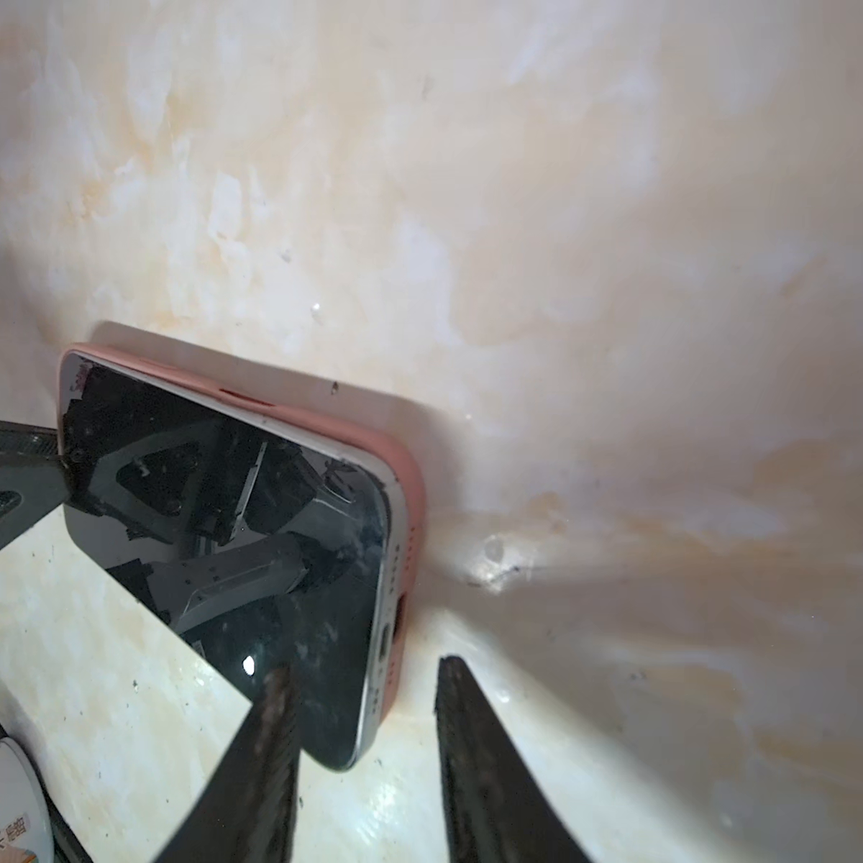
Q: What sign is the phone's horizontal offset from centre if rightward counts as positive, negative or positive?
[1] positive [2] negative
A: 2
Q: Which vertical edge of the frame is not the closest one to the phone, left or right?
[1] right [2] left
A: 1
